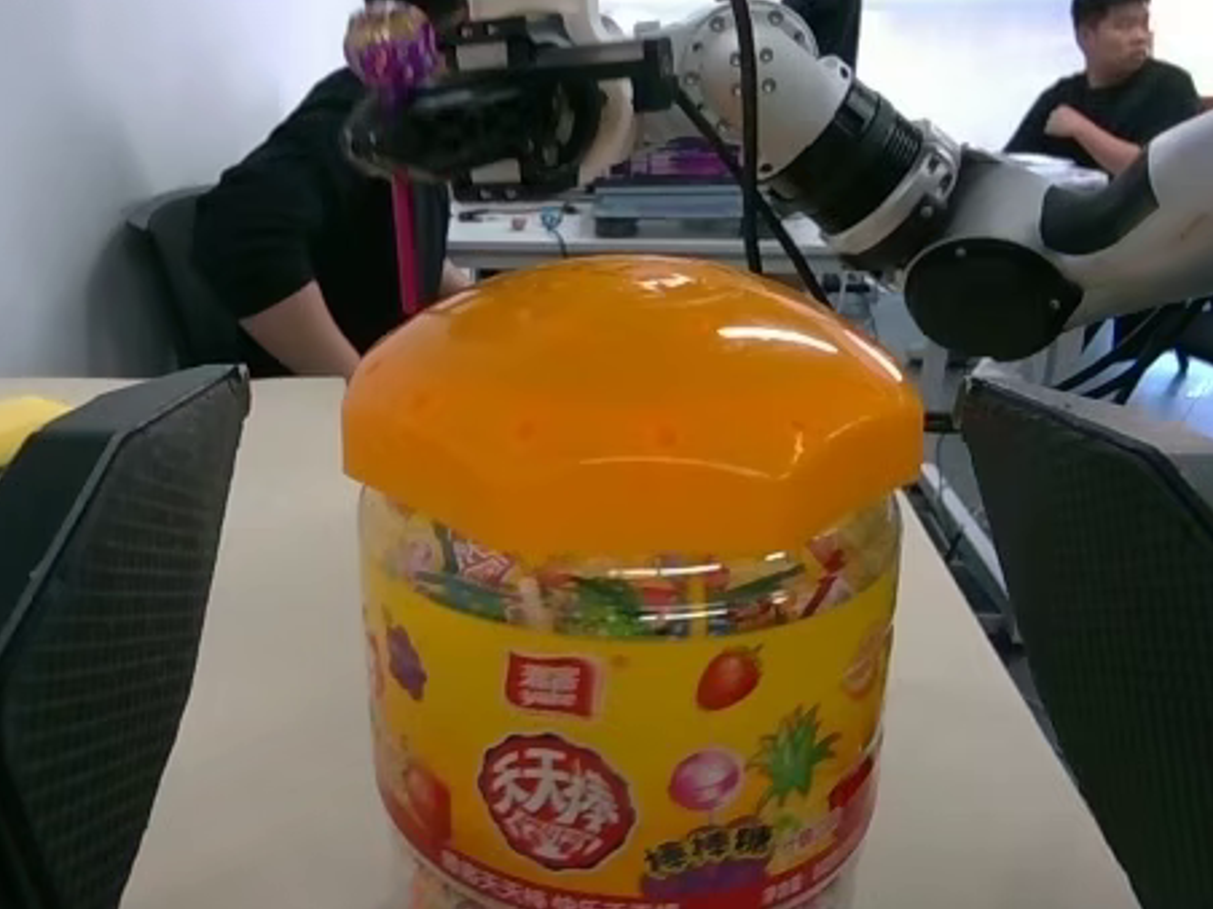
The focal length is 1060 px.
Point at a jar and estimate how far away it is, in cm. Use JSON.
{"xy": [626, 682], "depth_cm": 21.5}
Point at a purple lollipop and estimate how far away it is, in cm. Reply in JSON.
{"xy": [393, 41], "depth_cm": 30.9}
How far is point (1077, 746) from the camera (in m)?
0.079
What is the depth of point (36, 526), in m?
0.066
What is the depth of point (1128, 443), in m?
0.077
